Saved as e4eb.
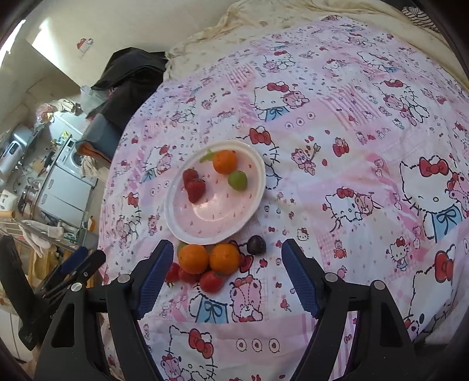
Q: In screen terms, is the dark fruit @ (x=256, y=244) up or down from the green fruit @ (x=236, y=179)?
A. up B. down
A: B
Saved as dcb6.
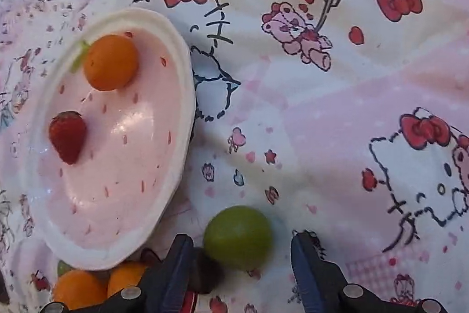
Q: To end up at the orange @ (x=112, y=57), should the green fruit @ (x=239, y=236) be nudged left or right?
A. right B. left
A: B
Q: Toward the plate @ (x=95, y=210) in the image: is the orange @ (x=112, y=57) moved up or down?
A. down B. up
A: A
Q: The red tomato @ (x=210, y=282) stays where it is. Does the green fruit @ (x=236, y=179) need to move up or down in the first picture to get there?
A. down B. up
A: A
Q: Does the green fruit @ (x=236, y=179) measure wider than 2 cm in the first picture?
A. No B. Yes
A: B
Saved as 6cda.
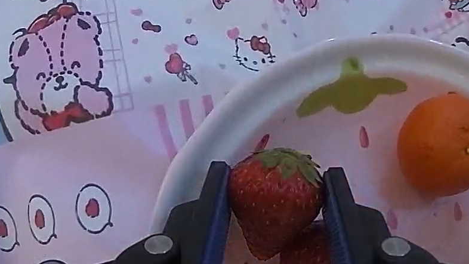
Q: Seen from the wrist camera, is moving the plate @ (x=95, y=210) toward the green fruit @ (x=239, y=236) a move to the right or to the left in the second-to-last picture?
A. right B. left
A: A
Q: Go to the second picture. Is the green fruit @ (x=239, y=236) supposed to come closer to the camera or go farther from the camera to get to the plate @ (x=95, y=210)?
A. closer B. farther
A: B
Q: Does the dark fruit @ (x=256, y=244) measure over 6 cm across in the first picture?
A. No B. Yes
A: A
